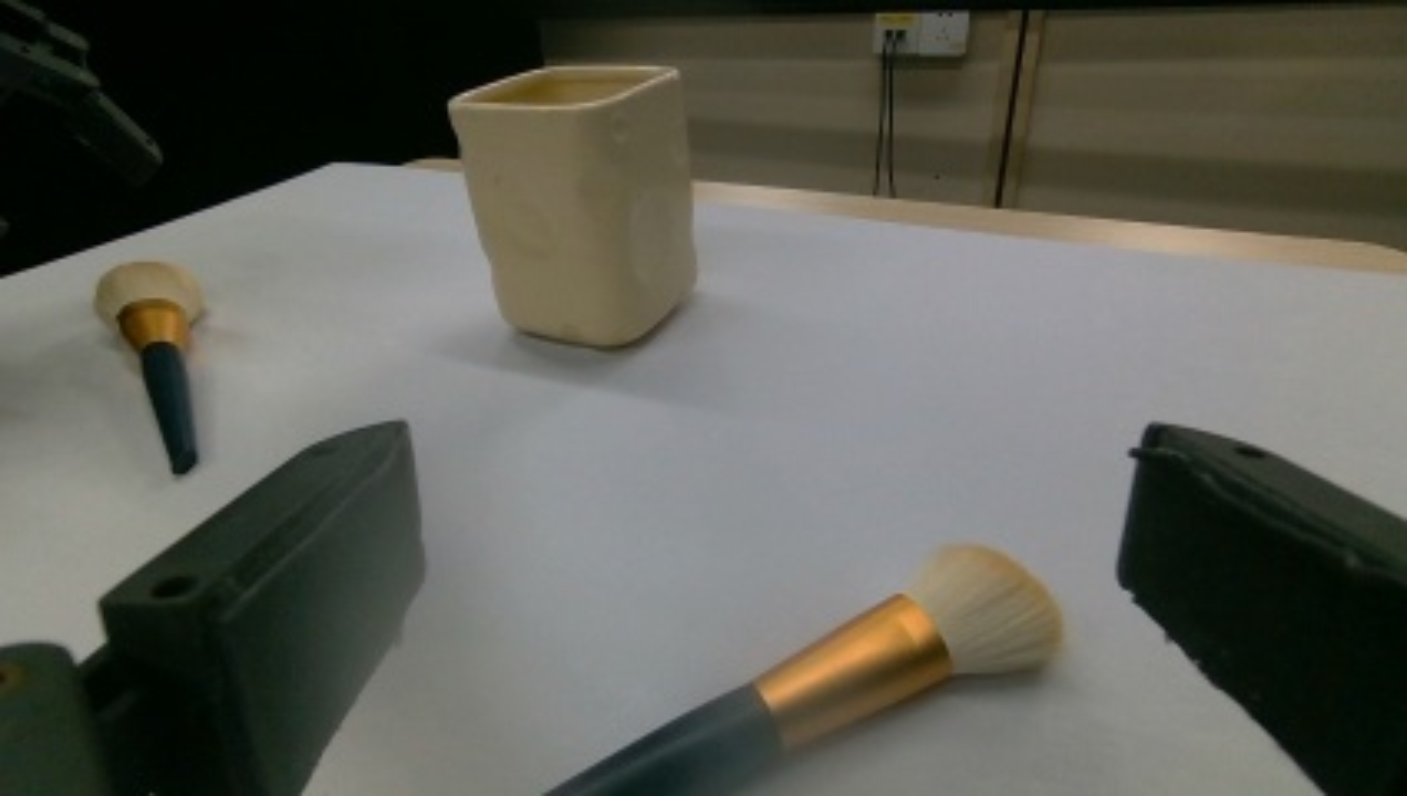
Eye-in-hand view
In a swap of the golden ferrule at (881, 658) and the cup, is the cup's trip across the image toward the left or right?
right
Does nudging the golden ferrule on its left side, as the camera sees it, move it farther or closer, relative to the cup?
farther
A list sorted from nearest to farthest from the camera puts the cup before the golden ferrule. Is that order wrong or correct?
wrong
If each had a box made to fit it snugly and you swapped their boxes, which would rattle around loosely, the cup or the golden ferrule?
the golden ferrule
